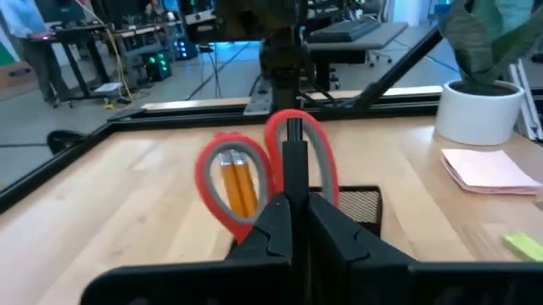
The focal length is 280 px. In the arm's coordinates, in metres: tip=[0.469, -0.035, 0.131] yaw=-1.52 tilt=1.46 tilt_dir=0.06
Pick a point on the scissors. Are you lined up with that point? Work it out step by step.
Scissors: pixel (234, 141)
Spot straight below the gripper: (299, 203)
Error right in the image ≈ -0.027 m
Error up in the image ≈ 0.032 m
Image right, in the arm's axes = (cos(yaw), sin(yaw)) = (cos(-1.52), sin(-1.52)) = (0.051, -0.999)
Image up, in the arm's axes = (-sin(yaw), cos(yaw)) = (0.999, 0.051)
Move = error right · image right + error up · image up = -0.027 · (0.051, -0.999) + 0.032 · (0.999, 0.051) = (0.031, 0.029) m
Target = tip + move = (0.469, -0.035) + (0.031, 0.029) = (0.500, -0.006) m
Length of the move = √(0.031² + 0.029²) = 0.042 m
Lined up (within 0.02 m)? 0.042 ≥ 0.02, so no
